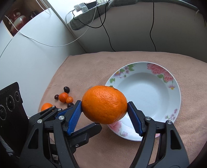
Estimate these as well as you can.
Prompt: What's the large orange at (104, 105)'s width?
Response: roughly 6 centimeters

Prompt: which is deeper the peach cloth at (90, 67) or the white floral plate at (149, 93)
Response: The peach cloth sits farther back.

